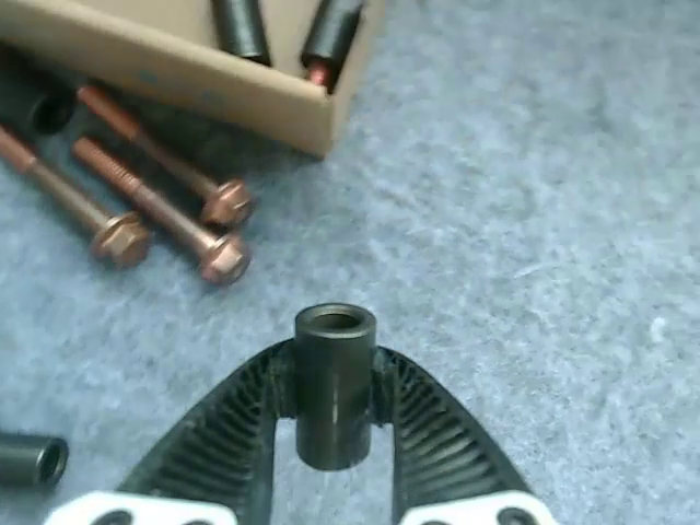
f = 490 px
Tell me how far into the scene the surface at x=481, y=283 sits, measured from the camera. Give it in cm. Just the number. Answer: 18.1
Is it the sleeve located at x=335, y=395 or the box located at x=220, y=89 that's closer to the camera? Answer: sleeve
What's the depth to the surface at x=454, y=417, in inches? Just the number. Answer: 3.8
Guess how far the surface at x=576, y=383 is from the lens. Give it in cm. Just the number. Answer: 18.0
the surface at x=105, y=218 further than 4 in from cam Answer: Yes.
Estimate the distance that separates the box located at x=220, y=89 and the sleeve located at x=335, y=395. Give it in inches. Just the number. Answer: 3.9
